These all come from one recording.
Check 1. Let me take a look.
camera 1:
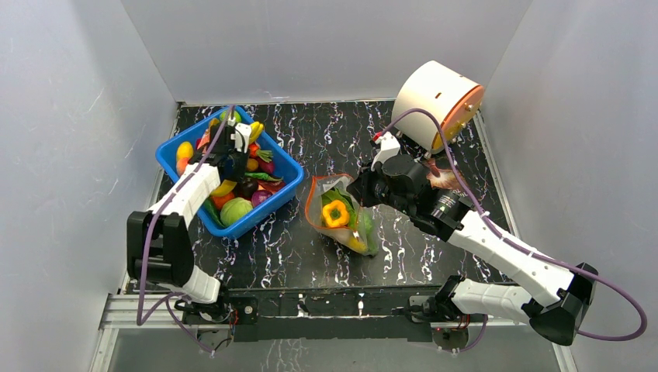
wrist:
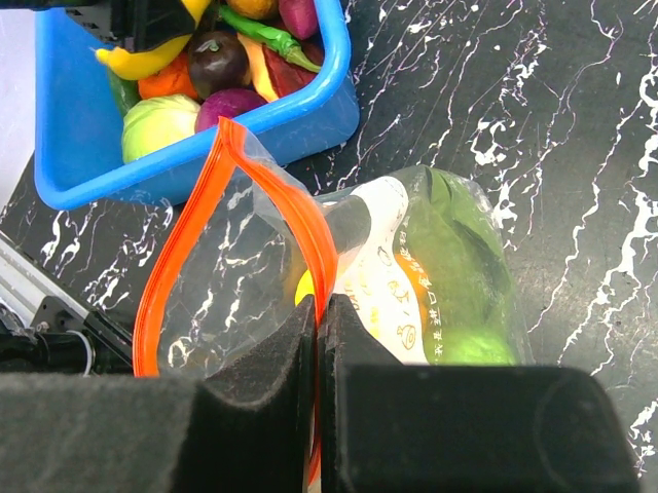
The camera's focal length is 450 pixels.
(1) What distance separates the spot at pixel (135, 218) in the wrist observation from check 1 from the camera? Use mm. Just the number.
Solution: 527
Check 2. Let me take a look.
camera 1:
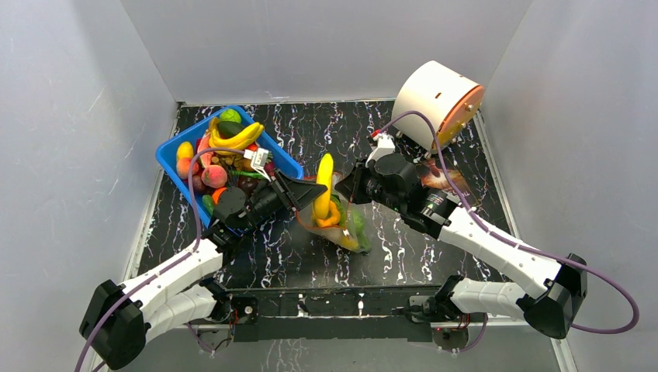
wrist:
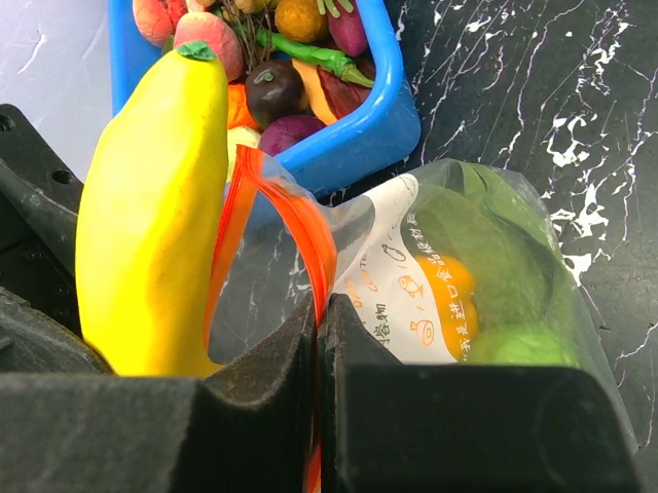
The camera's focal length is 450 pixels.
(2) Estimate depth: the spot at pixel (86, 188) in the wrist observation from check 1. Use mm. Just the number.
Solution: 379
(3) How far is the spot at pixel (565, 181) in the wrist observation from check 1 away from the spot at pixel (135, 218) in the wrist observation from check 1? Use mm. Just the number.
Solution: 451
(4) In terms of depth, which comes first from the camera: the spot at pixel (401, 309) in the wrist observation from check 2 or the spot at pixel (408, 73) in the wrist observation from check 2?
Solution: spot at pixel (401, 309) in the wrist observation from check 2
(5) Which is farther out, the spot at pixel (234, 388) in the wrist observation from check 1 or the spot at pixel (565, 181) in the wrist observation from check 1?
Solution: spot at pixel (565, 181) in the wrist observation from check 1
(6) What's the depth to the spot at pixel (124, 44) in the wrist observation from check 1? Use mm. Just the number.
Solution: 352
